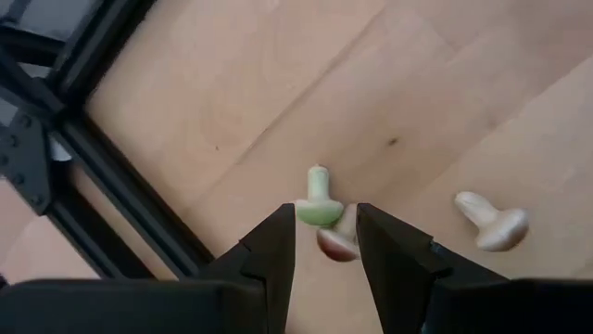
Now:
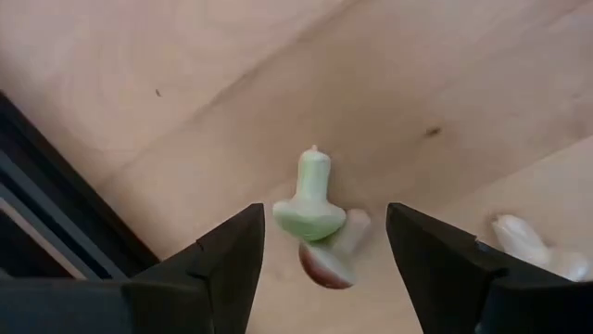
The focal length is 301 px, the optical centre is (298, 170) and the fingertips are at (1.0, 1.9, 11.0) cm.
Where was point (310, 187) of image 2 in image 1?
[317, 191]
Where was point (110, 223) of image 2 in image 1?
[190, 237]
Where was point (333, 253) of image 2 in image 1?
[337, 234]
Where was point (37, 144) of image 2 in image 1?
[149, 192]
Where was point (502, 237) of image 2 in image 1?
[462, 208]
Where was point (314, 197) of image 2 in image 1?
[318, 195]
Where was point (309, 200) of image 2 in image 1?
[316, 197]
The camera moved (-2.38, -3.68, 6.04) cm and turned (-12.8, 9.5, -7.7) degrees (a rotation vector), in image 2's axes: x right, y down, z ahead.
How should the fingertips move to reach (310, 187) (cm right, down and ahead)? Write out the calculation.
Match in image 1: (317, 191)
Lens distortion: small
Without the rotation = (317, 191) rotated by (12.8, -9.5, 7.7) degrees = (268, 122)
Parallax in y = 122 - 187 = -65 px
Pixels from centre = 122 - 170 = -48 px
Depth = (focal length * move down - pixels from centre * move ahead) / parallax = (301 * (-3.68) - (-48) * 6.04) / (-65) = (-1107.68 - (-289.92)) / (-65) = -817.76 / (-65) = 12.6 cm
Right of the camera = (x - centre x) * depth / focal length = (310 - 298) * 12.6 / 301 = 0.5 cm
Down from the camera = (y - centre y) * depth / focal length = (187 - 170) * 12.6 / 301 = 0.7 cm
Offset = (right, down, depth) - fingertips = (0.5, 0.7, 12.6) - (1.0, 1.9, 11.0) = (-0.5, -1.2, 1.6) cm
Would the fingertips close on that exact spot? no
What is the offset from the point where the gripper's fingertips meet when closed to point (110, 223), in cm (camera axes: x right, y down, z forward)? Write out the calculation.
Match in image 1: (190, 237)
Lens distortion: small
Without the rotation = (190, 237) rotated by (12.8, -9.5, 7.7) degrees = (128, 152)
Parallax in y = 152 - 223 = -71 px
Pixels from centre = 152 - 170 = -18 px
Depth = (focal length * move down - pixels from centre * move ahead) / parallax = (301 * (-3.68) - (-18) * 6.04) / (-71) = (-1107.68 - (-108.72)) / (-71) = -998.96 / (-71) = 14.1 cm
Right of the camera = (x - centre x) * depth / focal length = (110 - 298) * 14.1 / 301 = -8.8 cm
Down from the camera = (y - centre y) * depth / focal length = (223 - 170) * 14.1 / 301 = 2.5 cm
Offset = (right, down, depth) - fingertips = (-8.8, 2.5, 14.1) - (1.0, 1.9, 11.0) = (-9.8, 0.6, 3.1) cm
Would the fingertips close on that exact spot? no
